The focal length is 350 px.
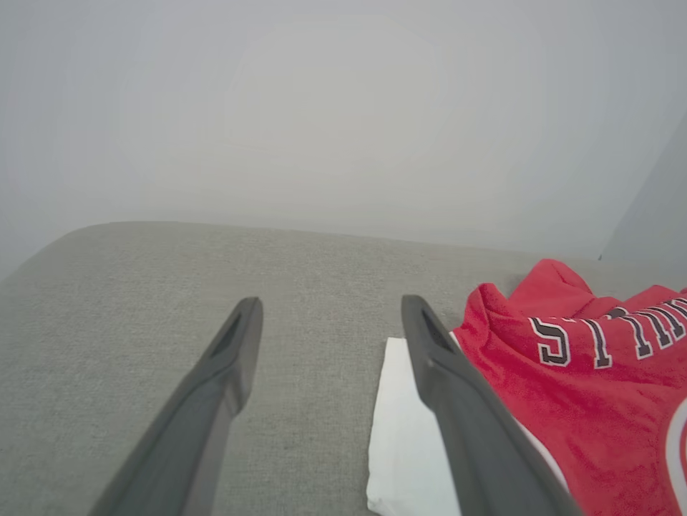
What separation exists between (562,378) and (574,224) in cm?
58.0

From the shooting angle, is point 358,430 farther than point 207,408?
Yes

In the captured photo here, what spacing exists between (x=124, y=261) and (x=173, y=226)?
9.9 centimetres

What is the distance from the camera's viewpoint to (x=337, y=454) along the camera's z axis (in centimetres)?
22.1

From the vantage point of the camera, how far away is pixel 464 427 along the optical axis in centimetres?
6.6

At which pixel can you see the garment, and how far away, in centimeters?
(602, 388), 25.6 centimeters

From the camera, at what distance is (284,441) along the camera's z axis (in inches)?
8.78

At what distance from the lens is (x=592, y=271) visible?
477 millimetres

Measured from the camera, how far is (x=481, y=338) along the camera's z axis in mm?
288

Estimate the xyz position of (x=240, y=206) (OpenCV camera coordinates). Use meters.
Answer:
(-0.193, -0.095, 0.658)

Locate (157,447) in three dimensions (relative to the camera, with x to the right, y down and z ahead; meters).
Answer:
(-0.033, 0.034, 0.060)

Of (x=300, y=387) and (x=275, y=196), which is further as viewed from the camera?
(x=275, y=196)

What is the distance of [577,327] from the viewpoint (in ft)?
0.889

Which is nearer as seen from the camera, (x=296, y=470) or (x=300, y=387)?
(x=296, y=470)

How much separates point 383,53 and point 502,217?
1.248ft

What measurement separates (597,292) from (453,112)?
1.172 feet

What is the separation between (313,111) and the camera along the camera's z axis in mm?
580

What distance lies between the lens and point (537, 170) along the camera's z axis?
660mm
